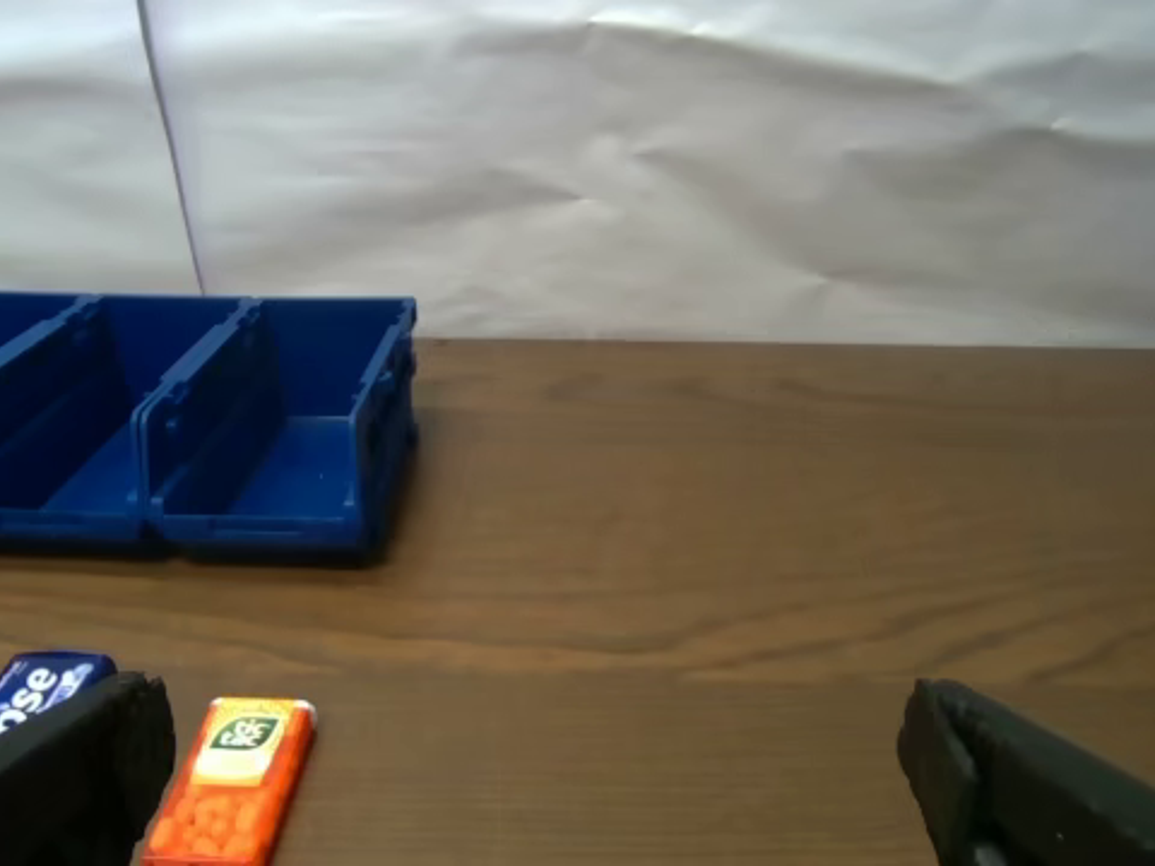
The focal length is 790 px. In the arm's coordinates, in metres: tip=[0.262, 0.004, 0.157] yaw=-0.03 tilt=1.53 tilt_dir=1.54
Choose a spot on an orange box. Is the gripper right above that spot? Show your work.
Orange box: pixel (229, 795)
Spot straight below the gripper: below the picture
Error right in the picture ≈ -0.105 m
Error up in the picture ≈ 0.090 m
Picture right, in the arm's axes = (cos(yaw), sin(yaw)) = (cos(-0.03), sin(-0.03)) = (1.000, -0.030)
Picture up, in the arm's axes = (-sin(yaw), cos(yaw)) = (0.030, 1.000)
Move = error right · picture right + error up · picture up = -0.105 · (1.000, -0.030) + 0.090 · (0.030, 1.000) = (-0.102, 0.093) m
Goal = tip + move = (0.262, 0.004) + (-0.102, 0.093) = (0.160, 0.097) m
Length of the move = √((-0.102)² + 0.093²) = 0.138 m
Lined up (within 0.02 m)? 0.138 ≥ 0.02, so no
